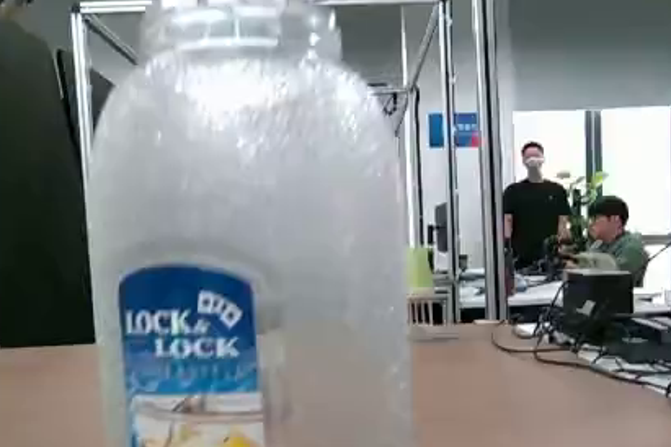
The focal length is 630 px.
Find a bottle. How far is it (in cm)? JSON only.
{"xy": [244, 186], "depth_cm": 14.7}
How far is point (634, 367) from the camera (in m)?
0.863
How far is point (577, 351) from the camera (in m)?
1.010
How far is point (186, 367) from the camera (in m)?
0.148
